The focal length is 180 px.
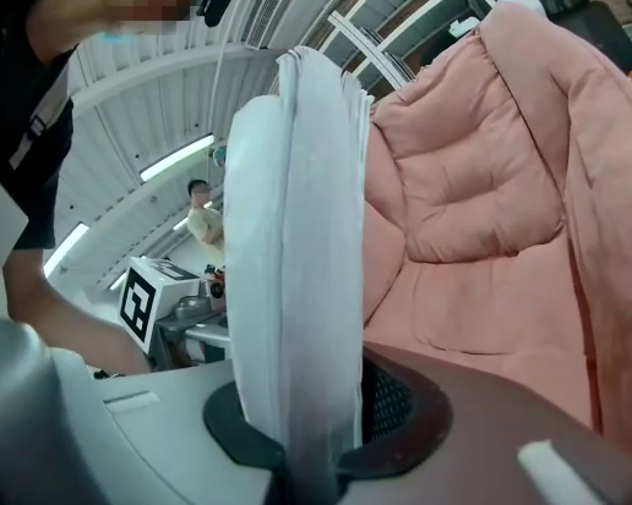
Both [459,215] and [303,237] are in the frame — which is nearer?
[303,237]

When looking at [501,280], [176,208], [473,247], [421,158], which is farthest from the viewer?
[176,208]

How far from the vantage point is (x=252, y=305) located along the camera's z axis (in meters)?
0.062

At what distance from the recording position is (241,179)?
6.4cm

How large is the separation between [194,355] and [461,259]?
19.10 inches

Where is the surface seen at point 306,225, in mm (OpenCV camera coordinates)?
(-3, -9, 61)

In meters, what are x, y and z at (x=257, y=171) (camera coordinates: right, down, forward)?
(-0.021, -0.029, 0.063)

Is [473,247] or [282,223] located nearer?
[282,223]

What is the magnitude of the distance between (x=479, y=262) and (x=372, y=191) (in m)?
0.316

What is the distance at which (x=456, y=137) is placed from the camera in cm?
32.6

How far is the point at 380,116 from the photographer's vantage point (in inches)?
18.19

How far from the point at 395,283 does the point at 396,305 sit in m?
0.062

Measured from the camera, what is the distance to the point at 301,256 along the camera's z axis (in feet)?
0.201

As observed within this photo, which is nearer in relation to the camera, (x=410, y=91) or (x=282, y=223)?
(x=282, y=223)

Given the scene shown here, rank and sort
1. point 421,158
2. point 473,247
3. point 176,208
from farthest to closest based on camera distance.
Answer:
point 176,208
point 421,158
point 473,247

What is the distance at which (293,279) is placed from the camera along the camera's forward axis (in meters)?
0.061

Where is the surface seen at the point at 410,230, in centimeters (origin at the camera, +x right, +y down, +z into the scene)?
(24.7, -5.8, 44.7)

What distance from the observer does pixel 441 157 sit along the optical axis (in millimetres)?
371

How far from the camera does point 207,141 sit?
94.90 inches

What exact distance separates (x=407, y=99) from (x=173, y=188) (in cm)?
458.0

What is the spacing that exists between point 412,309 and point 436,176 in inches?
12.87

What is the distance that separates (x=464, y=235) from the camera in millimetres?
335

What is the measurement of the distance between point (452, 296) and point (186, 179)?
15.601 feet
